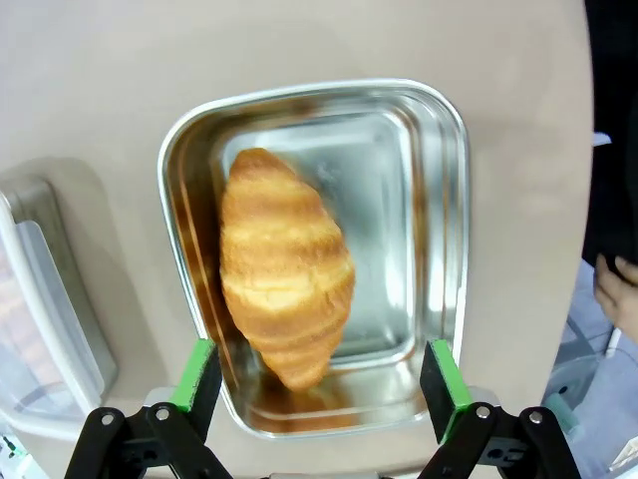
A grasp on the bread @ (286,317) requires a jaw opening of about 2.6 inches.
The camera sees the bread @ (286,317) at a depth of 6.6 inches.
